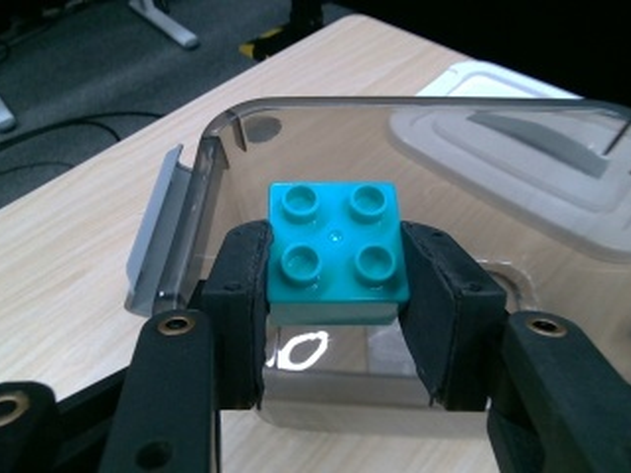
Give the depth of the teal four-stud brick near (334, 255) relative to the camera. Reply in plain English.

It's roughly 10.2 cm from the lens.

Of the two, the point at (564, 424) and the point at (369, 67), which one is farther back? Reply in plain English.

Probably the point at (369, 67).

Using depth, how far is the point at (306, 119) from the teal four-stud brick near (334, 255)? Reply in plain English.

I get 15.6 cm.

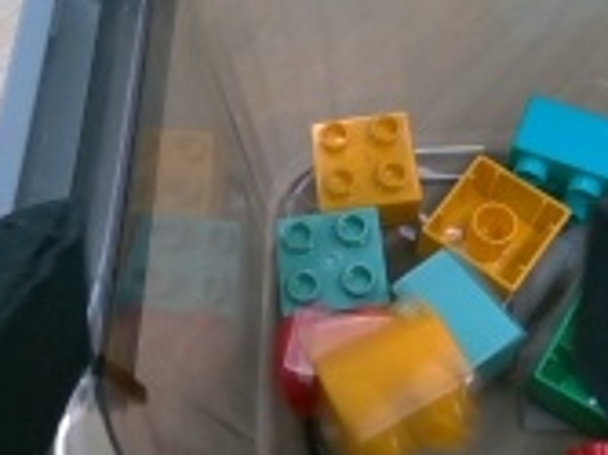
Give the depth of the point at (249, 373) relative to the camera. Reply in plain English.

It's roughly 22.7 cm from the lens.

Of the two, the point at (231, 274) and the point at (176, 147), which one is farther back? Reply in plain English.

Probably the point at (231, 274).

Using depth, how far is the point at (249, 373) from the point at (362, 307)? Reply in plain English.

I get 3.7 cm.

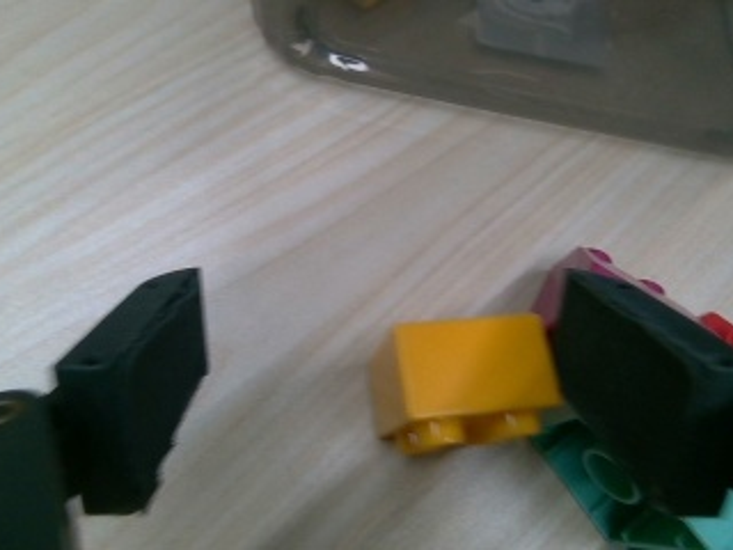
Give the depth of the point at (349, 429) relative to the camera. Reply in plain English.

It's roughly 12.0 cm from the lens.

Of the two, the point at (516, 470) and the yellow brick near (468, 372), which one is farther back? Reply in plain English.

Probably the point at (516, 470).

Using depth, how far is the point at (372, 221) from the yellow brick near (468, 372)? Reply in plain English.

I get 6.1 cm.

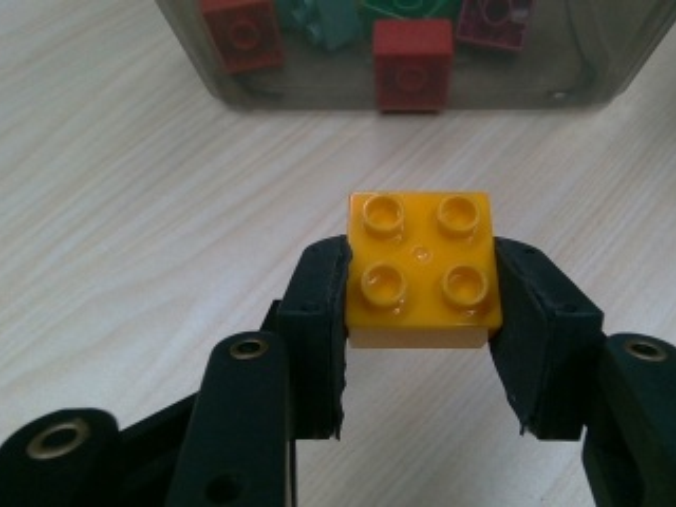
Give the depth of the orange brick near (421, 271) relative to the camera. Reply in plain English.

It's roughly 9.7 cm from the lens.

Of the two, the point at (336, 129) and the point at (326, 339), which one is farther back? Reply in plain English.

Probably the point at (336, 129).

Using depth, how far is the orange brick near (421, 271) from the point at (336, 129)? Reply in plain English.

I get 13.0 cm.

